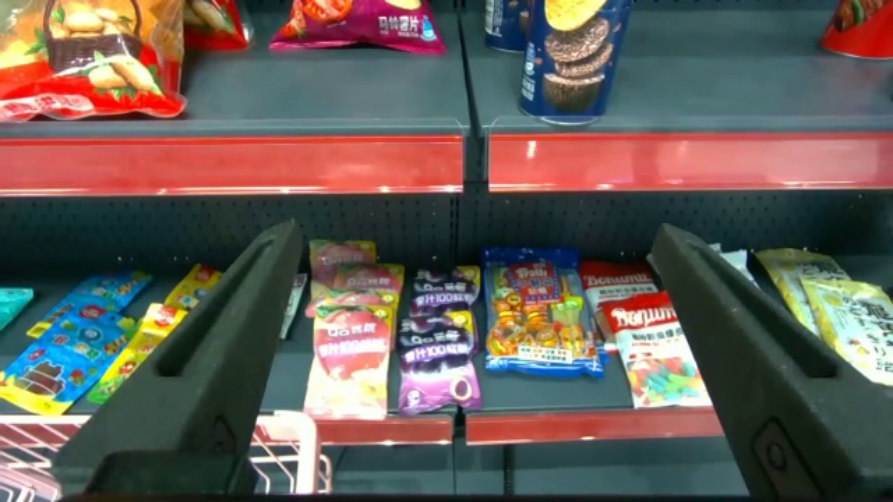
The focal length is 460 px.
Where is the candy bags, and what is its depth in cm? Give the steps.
Position in the image: (434, 347)
Endpoints: (398, 341), (476, 340)
Span in the image = √((476 - 398)² + (341 - 340)²) = 78 px
True span ≈ 11.4 cm
Distance from the camera = focal length · true span / span in the image = 460 · 11.4 / 78 = 67.2 cm
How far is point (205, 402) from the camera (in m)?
0.07
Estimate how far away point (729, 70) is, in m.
0.40
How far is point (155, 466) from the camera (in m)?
0.06
